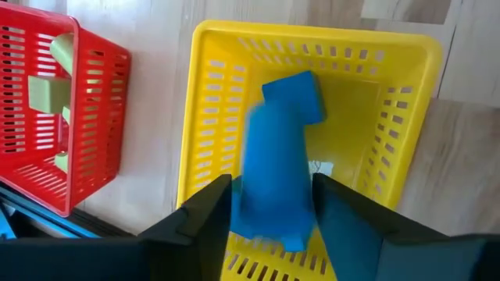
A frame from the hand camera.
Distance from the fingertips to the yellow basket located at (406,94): 7.5cm.
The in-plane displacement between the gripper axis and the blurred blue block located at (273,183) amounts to 0.2cm to the left and 0.7cm up.
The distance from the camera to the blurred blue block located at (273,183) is 9.8cm.
